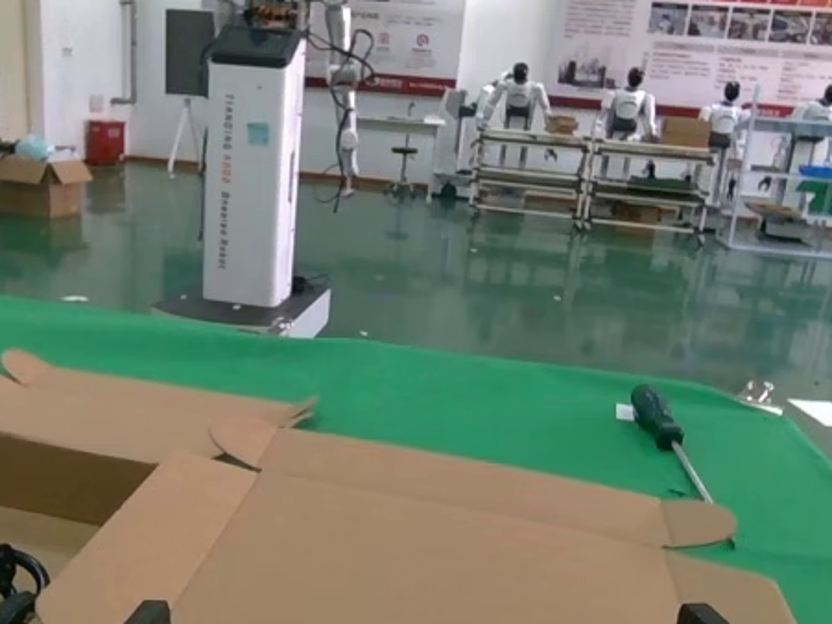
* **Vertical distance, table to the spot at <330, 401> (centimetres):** 0.0
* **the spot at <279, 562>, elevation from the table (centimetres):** 5.9
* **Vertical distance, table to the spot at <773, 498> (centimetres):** 0.0
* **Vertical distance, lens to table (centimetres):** 28.3
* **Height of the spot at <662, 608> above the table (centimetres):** 5.4
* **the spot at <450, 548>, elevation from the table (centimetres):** 5.8
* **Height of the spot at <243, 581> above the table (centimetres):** 5.8
